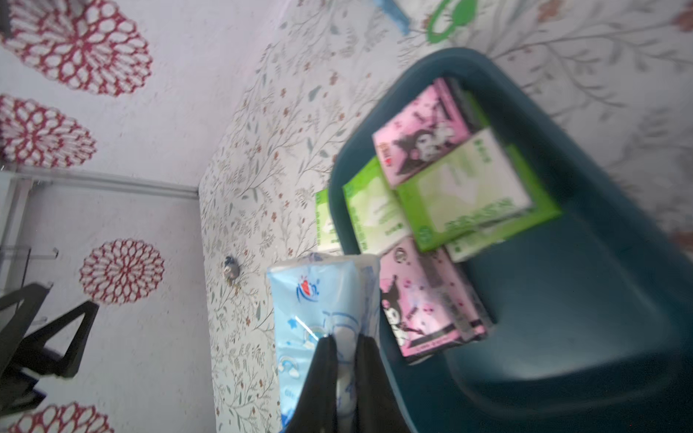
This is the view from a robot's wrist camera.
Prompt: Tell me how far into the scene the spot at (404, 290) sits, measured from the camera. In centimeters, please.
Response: Approximately 18.1 cm.

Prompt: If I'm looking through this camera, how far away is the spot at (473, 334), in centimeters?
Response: Somewhere near 17.1 cm.

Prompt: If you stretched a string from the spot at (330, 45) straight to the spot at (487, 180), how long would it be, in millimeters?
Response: 323 mm or so.

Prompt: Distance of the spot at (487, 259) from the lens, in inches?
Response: Maybe 7.7 in.

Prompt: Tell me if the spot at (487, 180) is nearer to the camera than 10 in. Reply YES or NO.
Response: YES

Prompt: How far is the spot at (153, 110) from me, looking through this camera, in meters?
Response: Close to 0.590 m.

